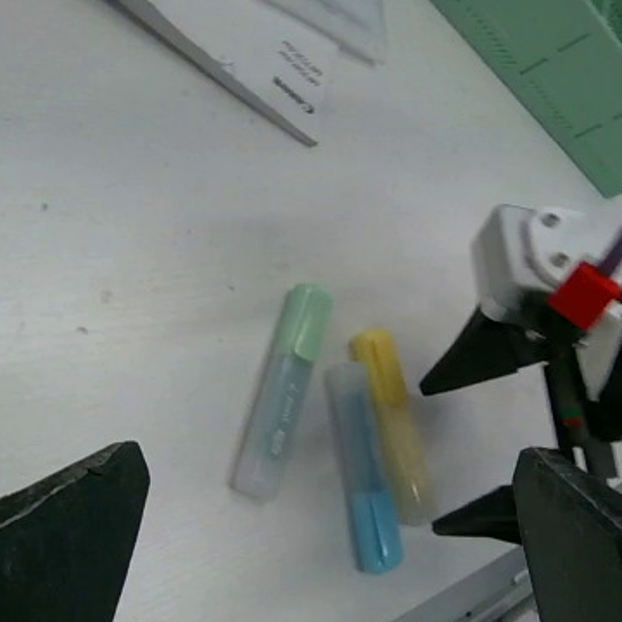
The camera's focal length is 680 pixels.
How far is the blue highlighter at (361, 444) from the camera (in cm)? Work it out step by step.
Physical size ≈ 11.6 cm
Edge pixels: (347, 363), (383, 572)
Apparent size = √((383 - 347)² + (572 - 363)²) = 212 px
Depth = focal length · physical size / apparent size = 680 · 11.6 / 212 = 37.2 cm
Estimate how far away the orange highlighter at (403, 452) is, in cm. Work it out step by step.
Physical size ≈ 11.7 cm
Edge pixels: (367, 330), (424, 522)
Apparent size = √((424 - 367)² + (522 - 330)²) = 200 px
Depth = focal length · physical size / apparent size = 680 · 11.7 / 200 = 39.8 cm
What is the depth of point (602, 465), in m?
0.306
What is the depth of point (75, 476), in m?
0.120
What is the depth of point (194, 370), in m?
0.329
